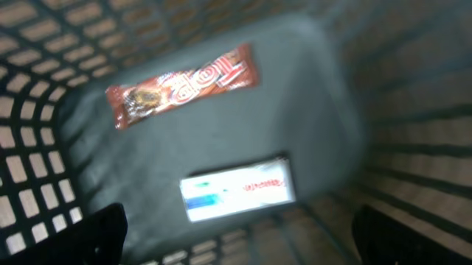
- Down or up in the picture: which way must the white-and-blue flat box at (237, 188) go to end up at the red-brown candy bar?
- Up
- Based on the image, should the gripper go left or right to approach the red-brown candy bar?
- Left
